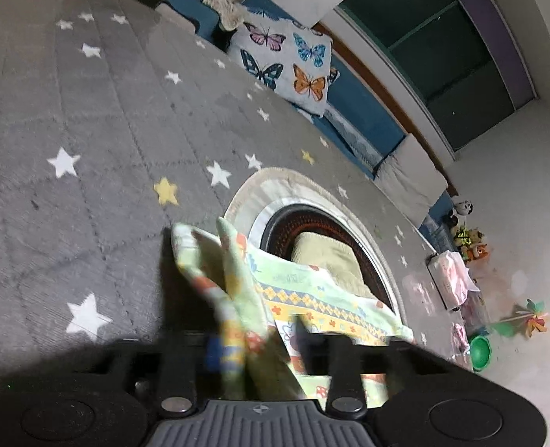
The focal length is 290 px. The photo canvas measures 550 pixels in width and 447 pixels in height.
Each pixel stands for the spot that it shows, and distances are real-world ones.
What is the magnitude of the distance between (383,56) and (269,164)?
2.387 metres

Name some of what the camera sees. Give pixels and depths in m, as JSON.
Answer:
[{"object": "basket", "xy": [279, 228], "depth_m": 0.287}]

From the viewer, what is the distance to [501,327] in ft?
4.917

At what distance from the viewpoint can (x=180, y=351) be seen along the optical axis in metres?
0.088

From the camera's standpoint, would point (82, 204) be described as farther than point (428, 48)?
No

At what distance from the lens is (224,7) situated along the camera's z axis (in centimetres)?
109.7

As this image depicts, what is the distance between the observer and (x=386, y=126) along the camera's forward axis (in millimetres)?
1852

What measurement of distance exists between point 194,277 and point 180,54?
319mm

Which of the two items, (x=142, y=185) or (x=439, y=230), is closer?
(x=142, y=185)

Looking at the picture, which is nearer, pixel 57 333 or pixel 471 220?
pixel 57 333

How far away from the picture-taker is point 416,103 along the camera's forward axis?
233.2cm

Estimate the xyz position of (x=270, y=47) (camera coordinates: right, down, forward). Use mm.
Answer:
(-13, -856, 1248)

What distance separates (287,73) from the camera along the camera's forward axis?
131.8 centimetres

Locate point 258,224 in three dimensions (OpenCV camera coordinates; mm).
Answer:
(-15, 1, 267)

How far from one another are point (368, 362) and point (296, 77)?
1484 mm

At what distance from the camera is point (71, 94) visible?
0.602ft

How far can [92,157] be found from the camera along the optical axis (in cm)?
17.4

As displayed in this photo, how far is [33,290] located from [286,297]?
16.3 centimetres
